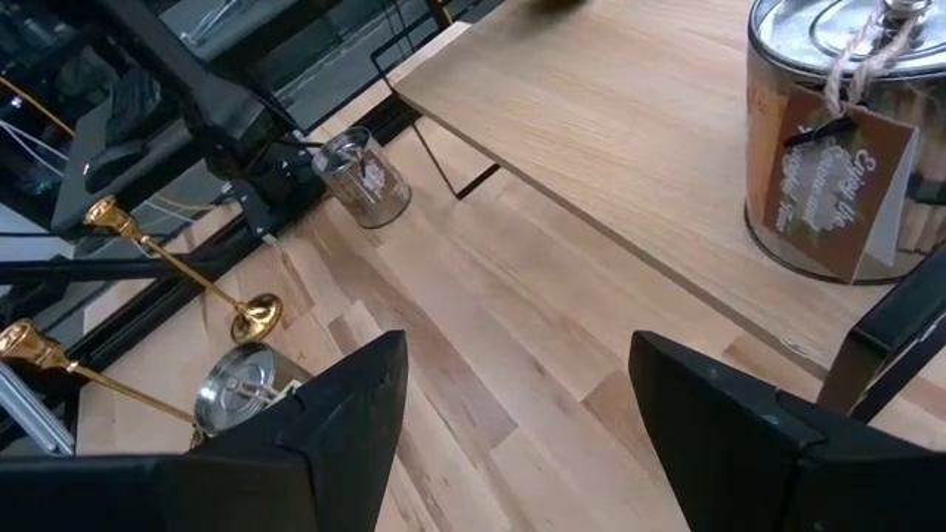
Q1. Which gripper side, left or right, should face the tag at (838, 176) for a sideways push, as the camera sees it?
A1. right

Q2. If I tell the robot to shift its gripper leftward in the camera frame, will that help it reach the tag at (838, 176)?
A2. no

